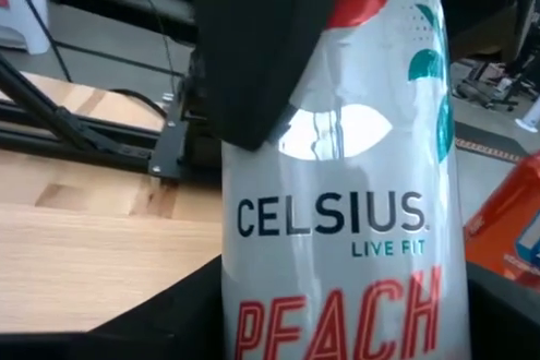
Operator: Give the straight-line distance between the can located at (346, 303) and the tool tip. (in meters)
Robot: 0.045 metres
